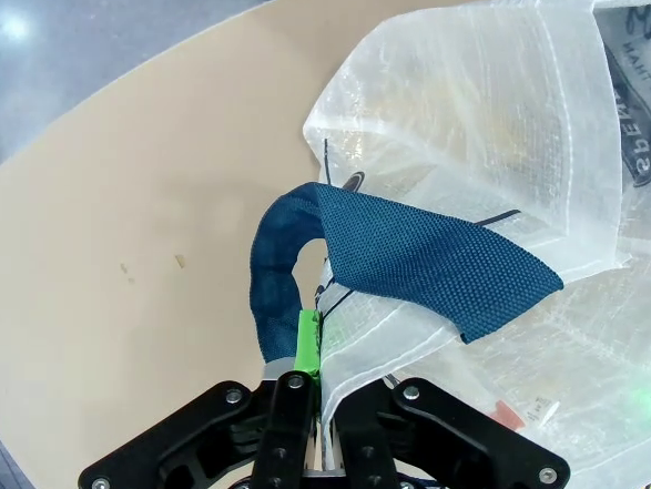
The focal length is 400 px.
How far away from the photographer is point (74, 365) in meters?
0.352

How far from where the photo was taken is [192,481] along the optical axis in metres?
0.090

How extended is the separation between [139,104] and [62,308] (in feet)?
0.723

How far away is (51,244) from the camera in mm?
344

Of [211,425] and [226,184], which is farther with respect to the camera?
[226,184]

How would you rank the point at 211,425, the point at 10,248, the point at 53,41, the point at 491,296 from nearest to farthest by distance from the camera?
the point at 211,425 → the point at 491,296 → the point at 10,248 → the point at 53,41

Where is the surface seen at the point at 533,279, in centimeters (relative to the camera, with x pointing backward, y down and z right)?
(-11.6, 1.1, 6.7)

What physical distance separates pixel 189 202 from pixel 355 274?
0.267 m

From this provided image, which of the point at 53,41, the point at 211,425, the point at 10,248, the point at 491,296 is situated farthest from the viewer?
the point at 53,41

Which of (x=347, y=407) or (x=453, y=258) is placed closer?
(x=347, y=407)

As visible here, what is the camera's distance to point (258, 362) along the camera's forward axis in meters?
0.372

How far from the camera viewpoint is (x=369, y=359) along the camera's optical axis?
11.2 centimetres

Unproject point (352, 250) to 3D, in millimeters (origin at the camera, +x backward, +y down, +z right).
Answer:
(-138, 2, 9)

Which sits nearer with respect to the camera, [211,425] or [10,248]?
[211,425]

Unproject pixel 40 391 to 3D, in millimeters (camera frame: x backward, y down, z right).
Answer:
(-347, 161, -322)

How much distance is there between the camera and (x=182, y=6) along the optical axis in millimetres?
1145

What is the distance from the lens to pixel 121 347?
358mm

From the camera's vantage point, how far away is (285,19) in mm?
355

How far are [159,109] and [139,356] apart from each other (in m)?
0.243

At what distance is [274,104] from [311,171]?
7.3 centimetres

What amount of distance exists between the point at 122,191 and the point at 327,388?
12.82 inches

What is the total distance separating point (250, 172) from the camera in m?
0.362

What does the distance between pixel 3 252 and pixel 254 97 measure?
0.319 meters
